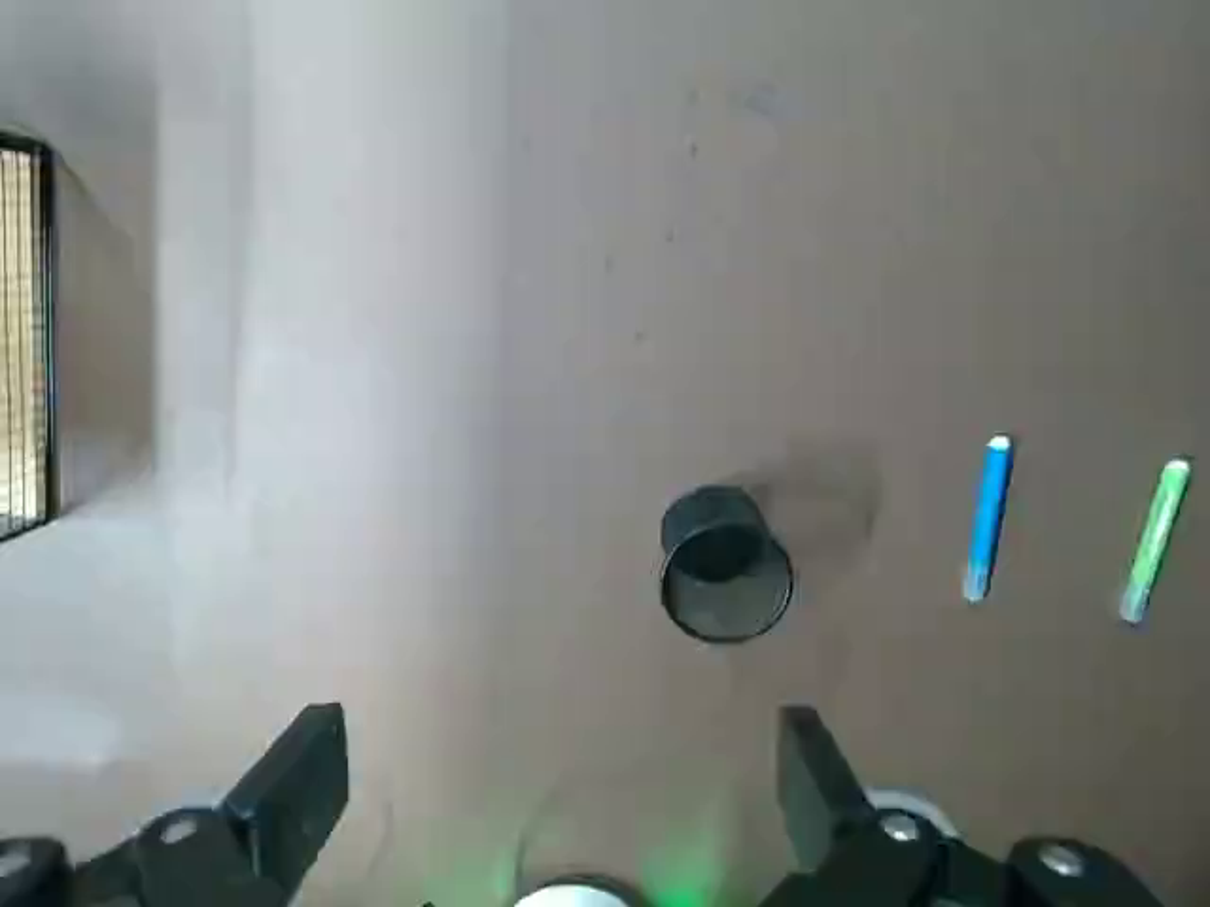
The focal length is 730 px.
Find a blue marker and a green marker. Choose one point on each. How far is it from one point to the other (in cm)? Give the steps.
Blue marker: at (997, 463), depth ~ 56.2 cm
Green marker: at (1175, 477), depth ~ 55.4 cm
Offset across the image ~ 13.3 cm
Depth offset = 56.2 - 55.4 = 0.8 cm
Distance = sqrt(offset across the image**2 + depth offset**2) = sqrt(13.3**2 + 0.8**2) = 13.3 cm
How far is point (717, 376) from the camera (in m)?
0.554
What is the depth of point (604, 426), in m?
0.567
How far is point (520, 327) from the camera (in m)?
0.549
